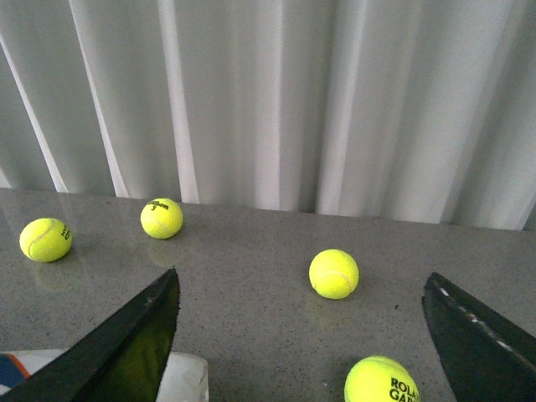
1. Along the direction of approach, how far does the tennis ball at <333, 271> lie ahead of the tips? I need it in cm. No need to be exact.
26 cm
2. How far do I need to slide sideways to line up with the tennis ball at <333, 271>? I need it in cm. No need to be exact.
Right 8 cm
